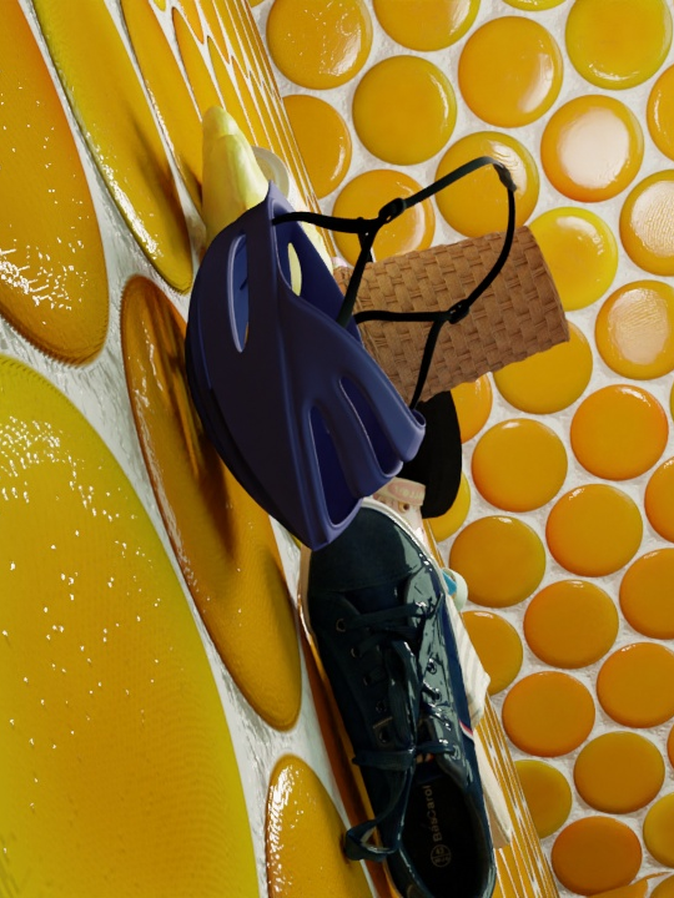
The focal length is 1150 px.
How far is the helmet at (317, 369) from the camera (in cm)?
68.6
